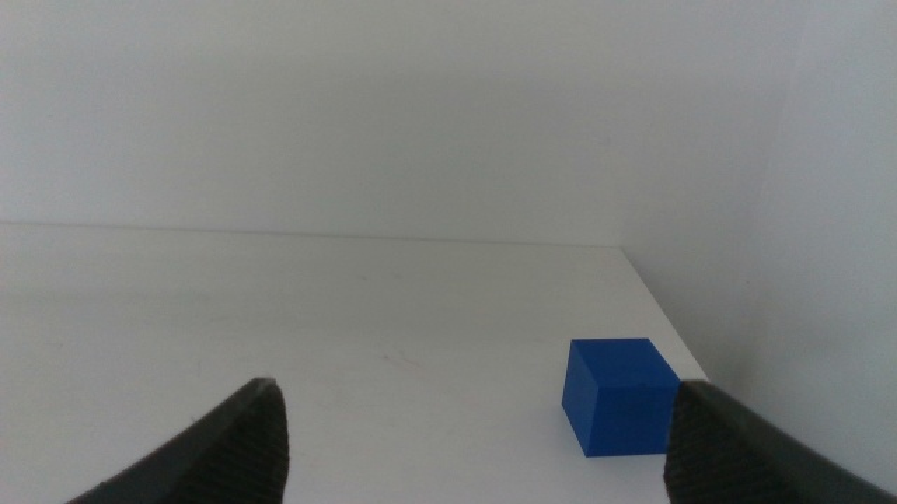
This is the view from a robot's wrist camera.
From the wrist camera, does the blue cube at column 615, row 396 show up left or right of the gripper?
right
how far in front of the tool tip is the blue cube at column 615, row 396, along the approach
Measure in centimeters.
20.6
